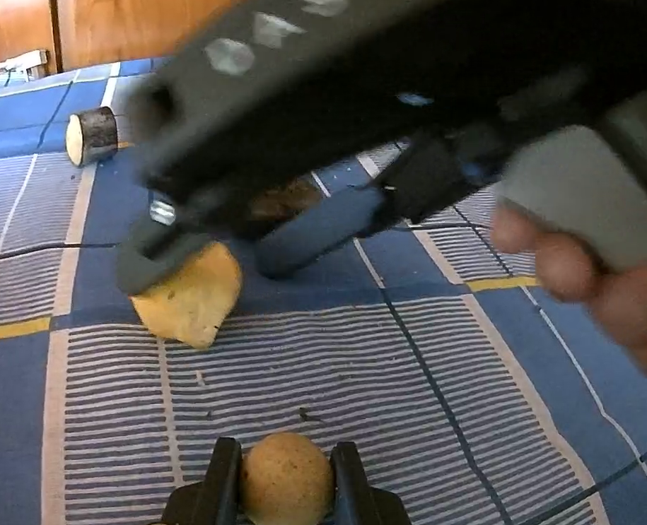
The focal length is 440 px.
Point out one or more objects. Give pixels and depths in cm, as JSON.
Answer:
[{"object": "small round tan fruit", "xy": [287, 492], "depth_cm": 9.4}]

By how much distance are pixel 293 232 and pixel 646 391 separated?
0.192m

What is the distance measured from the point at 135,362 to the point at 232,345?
0.035 meters

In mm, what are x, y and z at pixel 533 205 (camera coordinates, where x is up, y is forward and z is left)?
(15, 94, -49)

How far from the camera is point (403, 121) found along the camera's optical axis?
0.244ft

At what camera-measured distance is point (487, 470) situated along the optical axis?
0.413 ft

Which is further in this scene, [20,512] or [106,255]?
[106,255]

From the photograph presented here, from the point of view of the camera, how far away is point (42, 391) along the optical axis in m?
0.117

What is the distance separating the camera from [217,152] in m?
0.068

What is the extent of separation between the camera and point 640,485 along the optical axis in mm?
127

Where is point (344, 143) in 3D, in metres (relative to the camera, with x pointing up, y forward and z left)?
(0.022, 0.076, -0.004)

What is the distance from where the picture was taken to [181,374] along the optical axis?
0.135 metres

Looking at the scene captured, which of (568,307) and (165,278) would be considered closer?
(165,278)

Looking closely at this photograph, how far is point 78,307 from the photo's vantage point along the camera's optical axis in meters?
0.148

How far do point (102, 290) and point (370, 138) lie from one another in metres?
0.129

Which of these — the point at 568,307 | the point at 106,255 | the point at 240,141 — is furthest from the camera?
the point at 568,307

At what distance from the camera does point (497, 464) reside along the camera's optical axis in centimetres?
12.8
